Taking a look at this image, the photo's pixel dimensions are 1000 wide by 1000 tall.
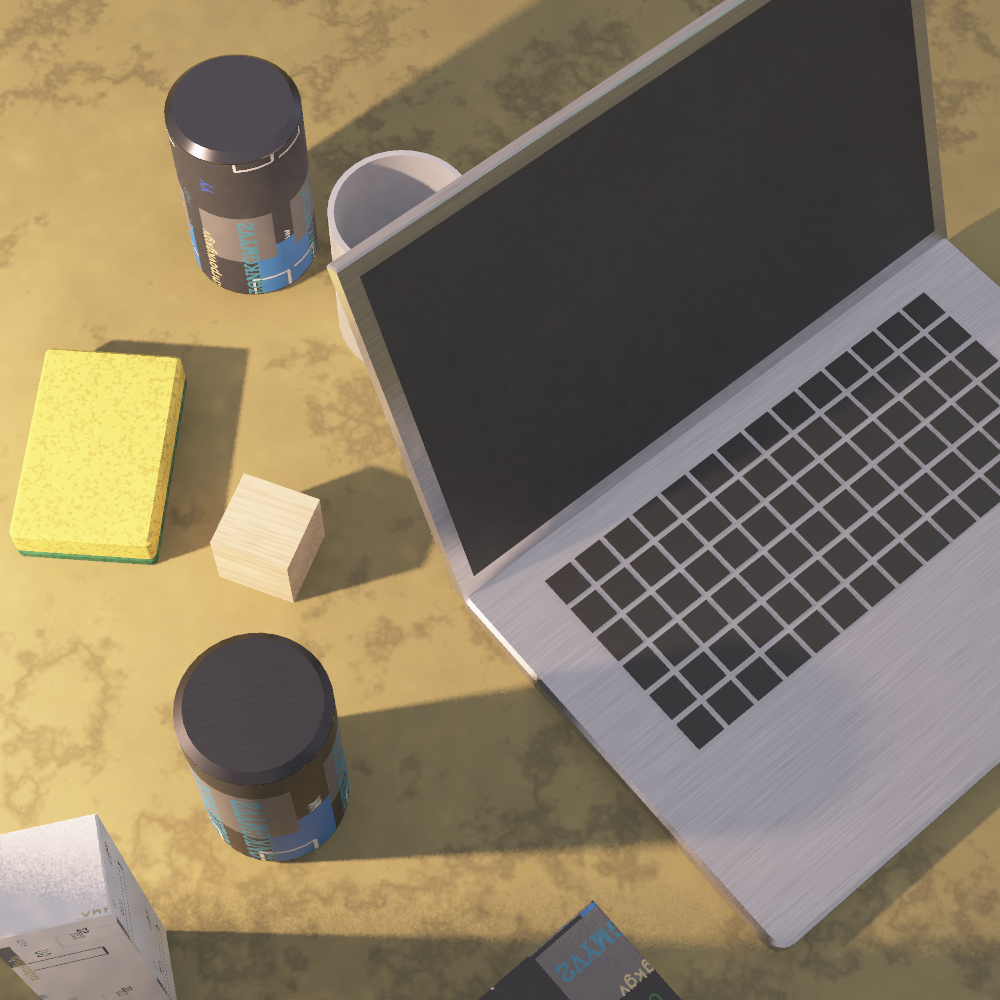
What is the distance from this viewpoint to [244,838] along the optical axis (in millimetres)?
823

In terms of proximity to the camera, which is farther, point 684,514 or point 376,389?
point 684,514

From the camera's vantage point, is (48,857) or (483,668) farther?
(483,668)

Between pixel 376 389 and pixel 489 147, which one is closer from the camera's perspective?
pixel 376 389

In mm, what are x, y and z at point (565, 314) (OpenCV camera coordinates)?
(30, -85, 852)

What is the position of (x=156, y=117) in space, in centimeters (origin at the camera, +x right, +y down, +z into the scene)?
(-19.2, -21.4, 104.1)

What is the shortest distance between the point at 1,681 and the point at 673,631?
0.323 metres

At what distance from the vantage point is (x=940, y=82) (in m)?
1.063

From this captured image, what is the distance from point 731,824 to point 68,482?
0.358 metres

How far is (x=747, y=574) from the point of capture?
0.909m

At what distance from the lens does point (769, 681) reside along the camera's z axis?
885 millimetres

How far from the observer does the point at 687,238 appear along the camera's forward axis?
2.881ft

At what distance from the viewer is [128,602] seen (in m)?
0.910

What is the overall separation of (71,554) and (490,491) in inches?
8.33

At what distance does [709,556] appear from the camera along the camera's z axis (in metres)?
0.913

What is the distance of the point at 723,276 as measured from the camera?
2.973 ft

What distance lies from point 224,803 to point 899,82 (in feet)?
1.565

